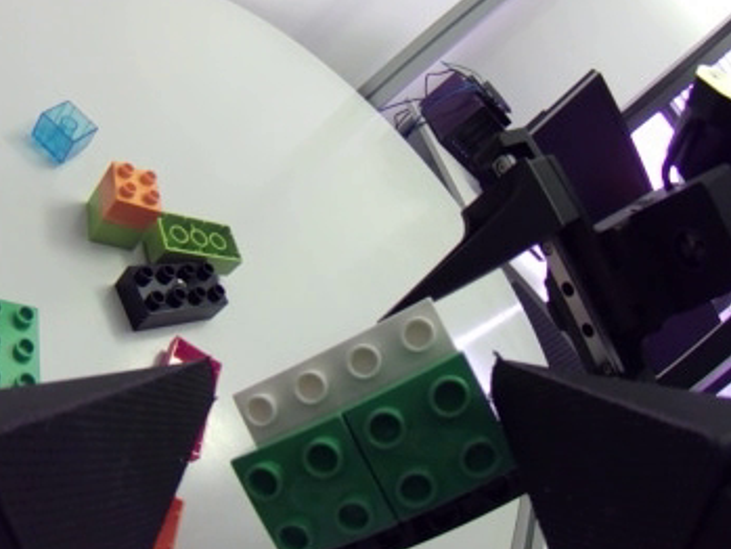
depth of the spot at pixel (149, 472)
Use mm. 79 millimetres
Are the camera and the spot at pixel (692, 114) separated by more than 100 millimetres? yes
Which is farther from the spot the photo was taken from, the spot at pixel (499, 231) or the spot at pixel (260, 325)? the spot at pixel (260, 325)
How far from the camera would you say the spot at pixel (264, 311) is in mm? 338 millimetres
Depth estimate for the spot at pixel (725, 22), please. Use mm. 1633 millimetres
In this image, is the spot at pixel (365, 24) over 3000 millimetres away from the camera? no
